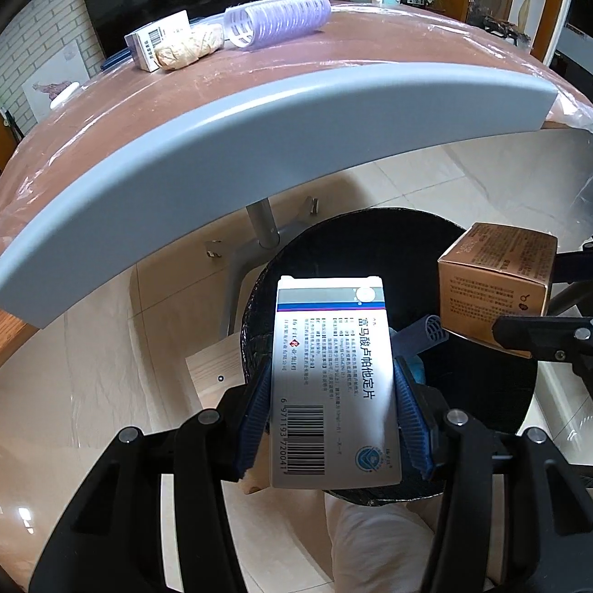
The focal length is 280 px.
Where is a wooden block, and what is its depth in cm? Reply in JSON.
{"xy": [221, 359], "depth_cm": 41.1}
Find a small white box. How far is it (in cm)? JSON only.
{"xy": [335, 437], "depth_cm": 9.5}
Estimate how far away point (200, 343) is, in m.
0.851
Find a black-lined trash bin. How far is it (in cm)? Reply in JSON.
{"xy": [398, 246], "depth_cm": 26.2}
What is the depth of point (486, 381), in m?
0.234
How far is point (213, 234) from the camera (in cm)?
100.9
